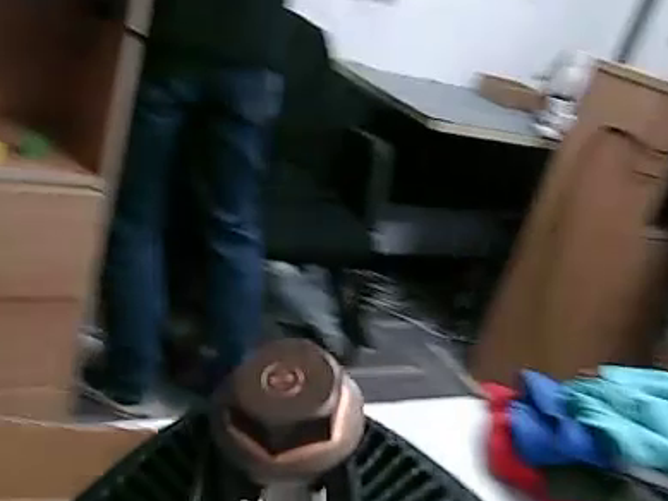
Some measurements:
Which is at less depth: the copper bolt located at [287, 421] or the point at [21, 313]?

Should be the copper bolt located at [287, 421].

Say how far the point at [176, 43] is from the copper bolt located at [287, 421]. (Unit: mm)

Close to 1238 mm.

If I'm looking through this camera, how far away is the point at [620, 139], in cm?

188.8 cm or so.

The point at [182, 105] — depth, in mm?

1346 mm.

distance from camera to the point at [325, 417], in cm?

Maybe 11.1 cm.

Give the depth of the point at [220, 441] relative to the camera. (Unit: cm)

I'd say 11.3 cm.

